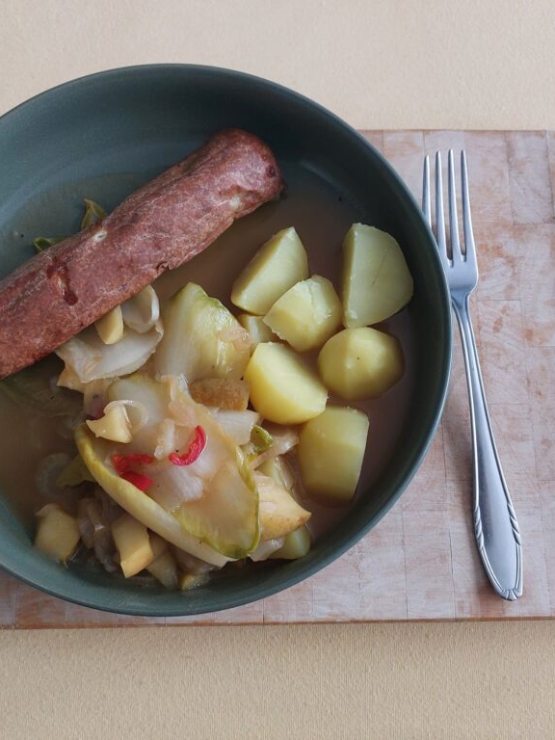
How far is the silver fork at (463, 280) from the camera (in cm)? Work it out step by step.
Edges: (440, 152), (505, 600)
Real size ≈ 20.4 cm
Size in the image = √((505 - 440)² + (600 - 152)²) = 453 px
Focal length ≈ 710 px
Depth = focal length · real size / size in the image = 710 · 20.4 / 453 = 32.0 cm
